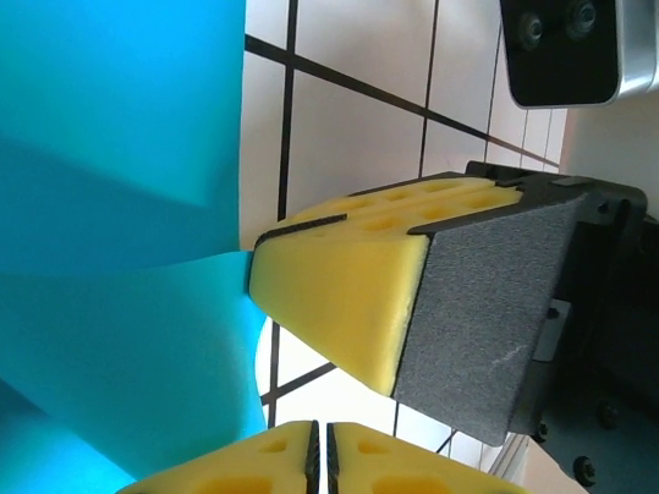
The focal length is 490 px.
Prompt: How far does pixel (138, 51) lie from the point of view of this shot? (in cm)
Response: 9.7 cm

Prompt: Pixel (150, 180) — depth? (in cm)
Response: 10.3 cm

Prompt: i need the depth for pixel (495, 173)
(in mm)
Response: 157 mm

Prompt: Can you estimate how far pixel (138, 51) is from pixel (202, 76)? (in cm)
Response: 1.7 cm

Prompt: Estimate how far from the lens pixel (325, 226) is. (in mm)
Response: 114 mm

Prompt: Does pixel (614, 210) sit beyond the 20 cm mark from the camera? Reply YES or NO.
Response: NO

